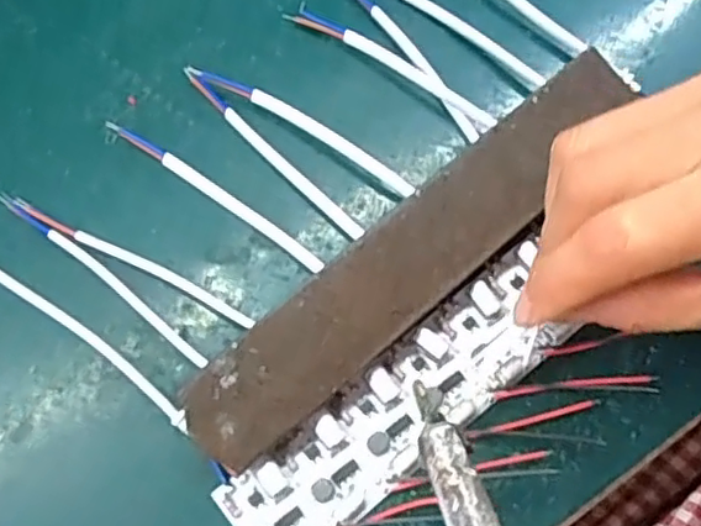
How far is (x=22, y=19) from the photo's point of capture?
0.324 metres

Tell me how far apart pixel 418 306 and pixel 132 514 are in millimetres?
120

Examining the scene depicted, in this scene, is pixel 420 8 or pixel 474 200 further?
pixel 420 8

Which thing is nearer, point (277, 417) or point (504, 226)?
point (277, 417)

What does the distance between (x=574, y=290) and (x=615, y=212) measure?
1.01 inches

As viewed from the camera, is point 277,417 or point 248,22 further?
point 248,22

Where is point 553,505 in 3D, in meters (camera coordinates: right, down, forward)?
(0.069, 0.082, 0.264)

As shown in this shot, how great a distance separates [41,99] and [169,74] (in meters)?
0.052

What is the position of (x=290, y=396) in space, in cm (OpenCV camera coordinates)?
(-2.0, 4.4, 25.2)

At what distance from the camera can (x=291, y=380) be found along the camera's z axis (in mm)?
253

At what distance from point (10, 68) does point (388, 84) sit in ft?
0.511

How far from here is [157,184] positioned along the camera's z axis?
296mm

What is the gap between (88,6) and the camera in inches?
12.82

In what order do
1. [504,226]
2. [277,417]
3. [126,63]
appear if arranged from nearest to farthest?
[277,417], [504,226], [126,63]

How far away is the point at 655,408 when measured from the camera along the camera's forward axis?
0.272 meters

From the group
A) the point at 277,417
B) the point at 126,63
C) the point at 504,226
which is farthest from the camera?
the point at 126,63

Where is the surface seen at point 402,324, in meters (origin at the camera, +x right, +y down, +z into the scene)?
(0.018, 0.021, 0.263)

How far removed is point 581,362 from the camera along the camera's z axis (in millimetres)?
279

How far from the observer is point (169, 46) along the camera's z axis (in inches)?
12.56

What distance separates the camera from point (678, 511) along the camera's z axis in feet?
1.103

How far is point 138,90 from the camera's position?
311 millimetres

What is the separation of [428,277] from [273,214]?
0.067m

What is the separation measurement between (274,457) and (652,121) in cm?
15.9
